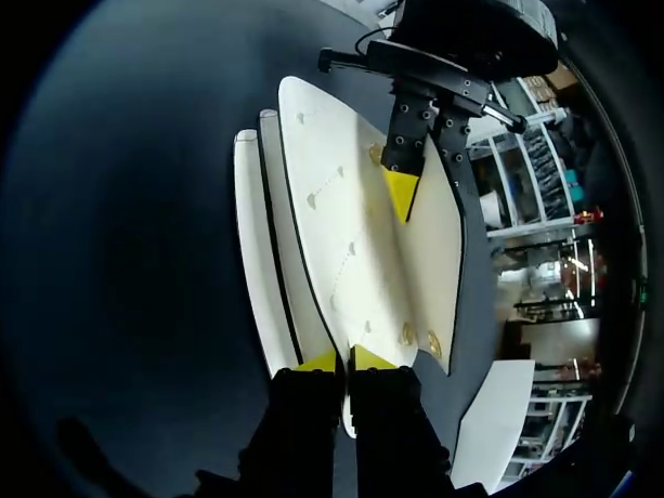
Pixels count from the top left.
Query: Quick check: how far is point [469, 357] from point [311, 196] in cm?
Result: 46.9 cm
Query: Along the viewing direction, how far away is point [311, 196] in cm?
Result: 11.1 cm
Query: From where this photo was taken, how far away is point [502, 310] in cm?
Result: 262.8 cm
Query: Measure how far point [523, 168] and point [323, 215] are from each other. Measure in cm.
Result: 284.8 cm
Query: Give me the range from the camera to point [469, 357]. Measure in cm.
Result: 37.5 cm
Query: Estimate depth: point [323, 215]. Measure in cm.
Result: 11.5 cm
Query: Which is further off, point [523, 168] or point [365, 228]?
Result: Point [523, 168]
